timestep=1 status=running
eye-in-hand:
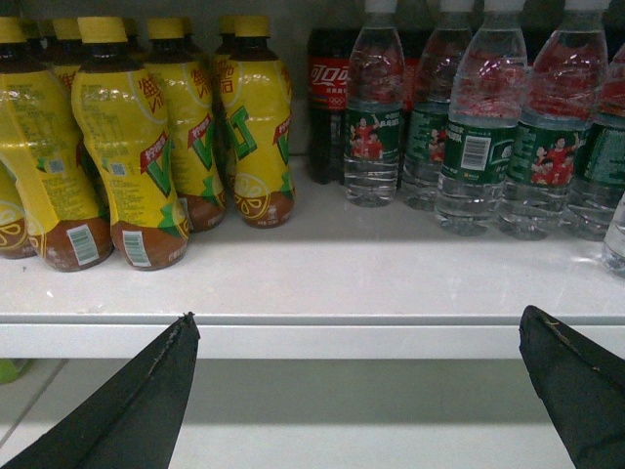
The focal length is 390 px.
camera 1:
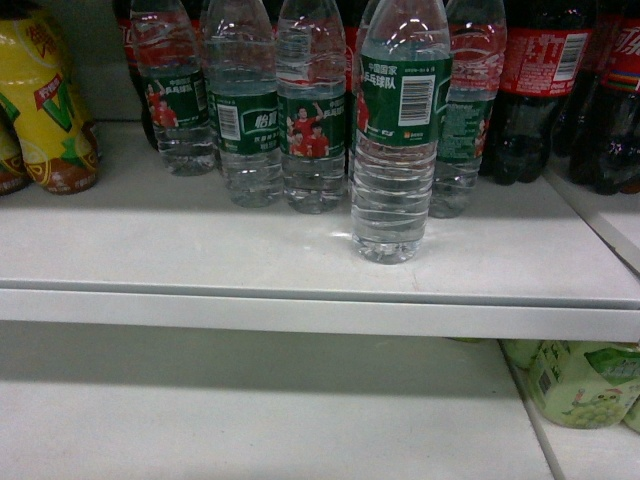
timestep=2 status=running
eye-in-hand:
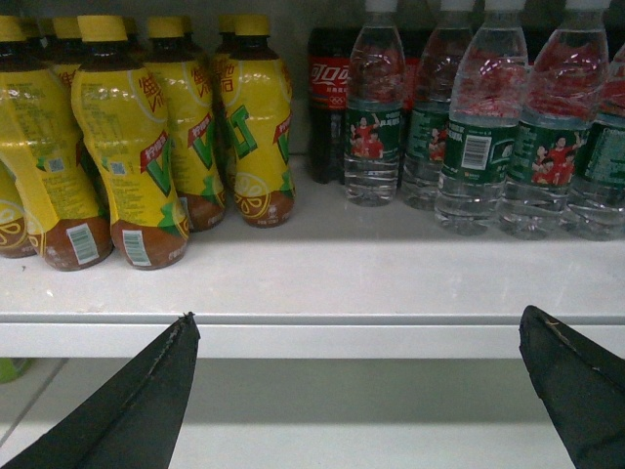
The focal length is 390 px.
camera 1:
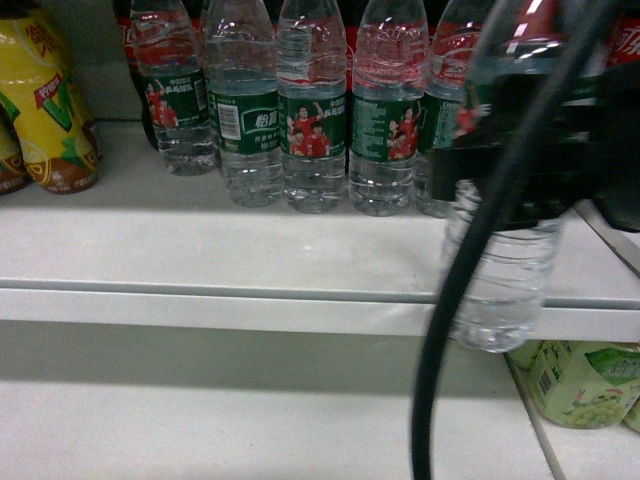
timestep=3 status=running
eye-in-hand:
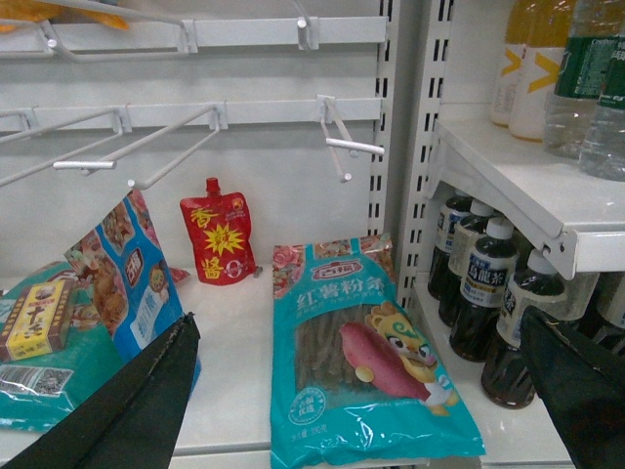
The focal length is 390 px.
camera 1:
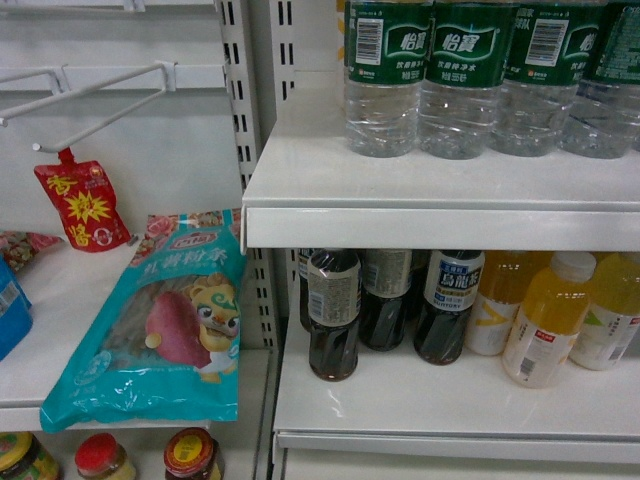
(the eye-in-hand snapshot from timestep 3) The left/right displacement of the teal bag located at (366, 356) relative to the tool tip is 4.4 centimetres right.
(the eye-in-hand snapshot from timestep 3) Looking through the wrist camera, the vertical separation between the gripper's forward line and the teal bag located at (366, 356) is 26.4 centimetres down.
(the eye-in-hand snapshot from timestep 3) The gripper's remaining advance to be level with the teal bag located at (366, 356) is 23.9 centimetres.
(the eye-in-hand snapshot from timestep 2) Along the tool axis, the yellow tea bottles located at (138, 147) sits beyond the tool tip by 22.4 centimetres.
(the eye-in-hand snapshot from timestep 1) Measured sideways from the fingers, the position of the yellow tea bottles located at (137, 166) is 15.3 centimetres left.
